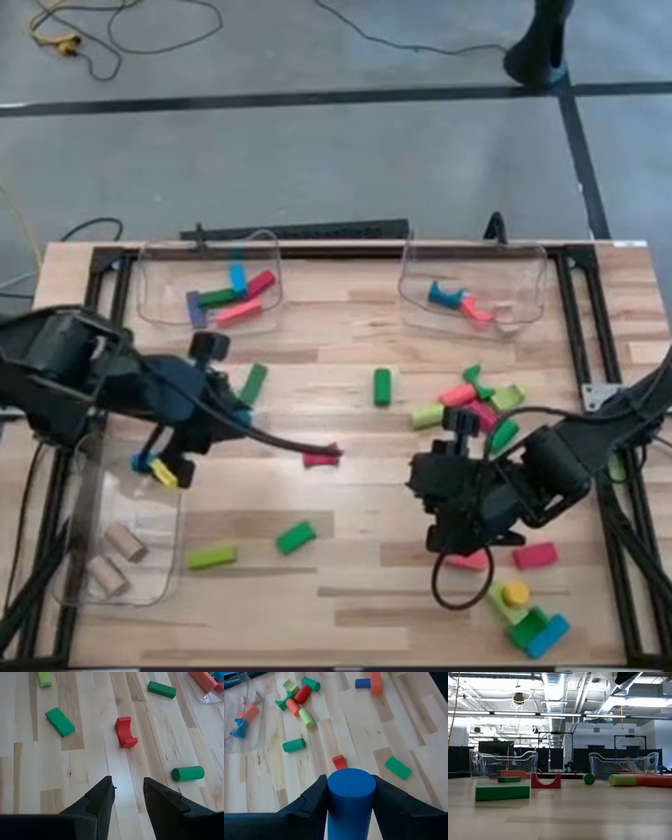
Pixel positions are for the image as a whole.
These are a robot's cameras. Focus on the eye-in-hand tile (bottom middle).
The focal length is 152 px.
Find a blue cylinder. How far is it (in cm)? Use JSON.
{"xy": [350, 797], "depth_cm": 8.2}
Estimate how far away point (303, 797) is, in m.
0.072
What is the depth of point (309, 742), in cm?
46.0
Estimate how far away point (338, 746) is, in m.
0.436
